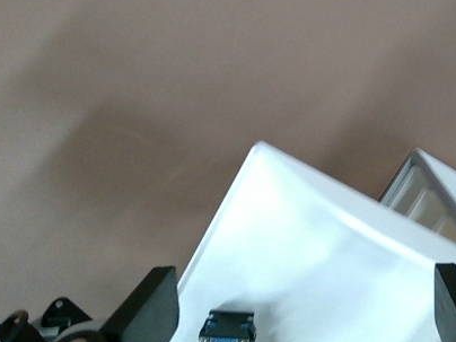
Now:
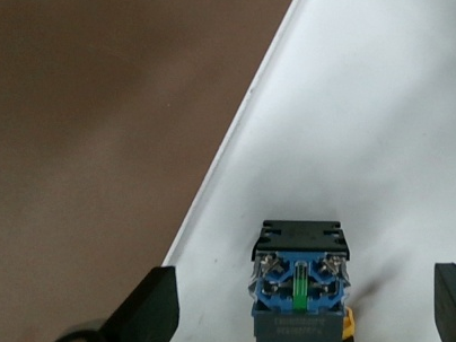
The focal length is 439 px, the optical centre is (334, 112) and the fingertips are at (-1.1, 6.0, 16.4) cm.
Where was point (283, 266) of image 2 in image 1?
out of view
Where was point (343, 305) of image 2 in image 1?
out of view
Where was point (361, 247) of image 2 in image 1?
[269, 327]
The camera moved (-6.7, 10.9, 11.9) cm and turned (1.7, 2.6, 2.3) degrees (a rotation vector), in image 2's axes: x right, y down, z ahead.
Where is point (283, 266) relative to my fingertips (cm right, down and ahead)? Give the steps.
Match in image 1: out of view, so can't triangulate
Depth ≈ 15.7 cm
Right of the camera = (x − centre x) × depth / focal length = (283 − 334) × 15.7 / 439 = -1.8 cm
Down from the camera = (y − centre y) × depth / focal length = (266 − 112) × 15.7 / 439 = 5.5 cm
Offset = (right, down, depth) − fingertips = (-1.8, 5.5, 15.7) − (-1.1, 6.0, 16.4) = (-0.7, -0.5, -0.7) cm
Between the fingers? yes
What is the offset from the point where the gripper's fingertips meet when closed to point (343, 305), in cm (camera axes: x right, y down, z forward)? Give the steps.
Match in image 1: out of view, so can't triangulate
Depth ≈ 16.2 cm
Right of the camera = (x − centre x) × depth / focal length = (343 − 334) × 16.2 / 439 = 0.3 cm
Down from the camera = (y − centre y) × depth / focal length = (305 − 112) × 16.2 / 439 = 7.1 cm
Offset = (right, down, depth) − fingertips = (0.3, 7.1, 16.2) − (-1.1, 6.0, 16.4) = (1.4, 1.1, -0.2) cm
Between the fingers? maybe
